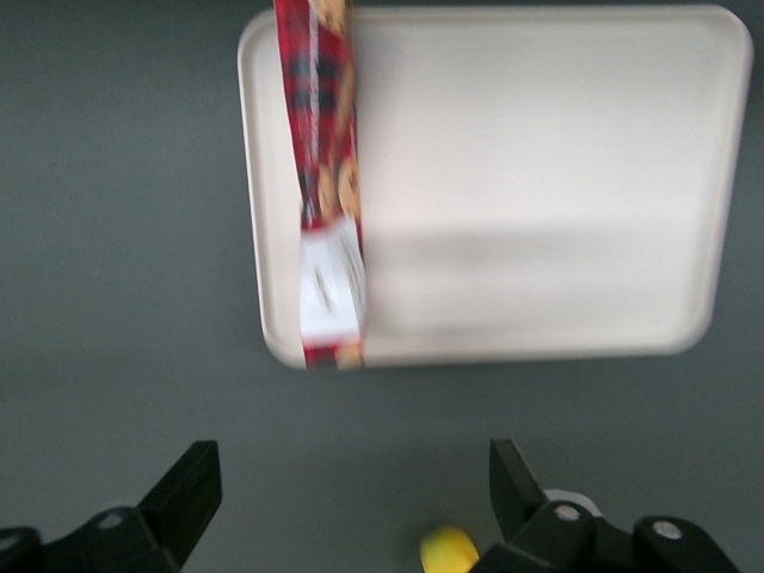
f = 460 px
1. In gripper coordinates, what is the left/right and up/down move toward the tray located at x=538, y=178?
13.1 centimeters to the right; 10.7 centimeters up.
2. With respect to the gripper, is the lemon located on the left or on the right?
Right.
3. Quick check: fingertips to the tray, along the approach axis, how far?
21.1 centimeters.
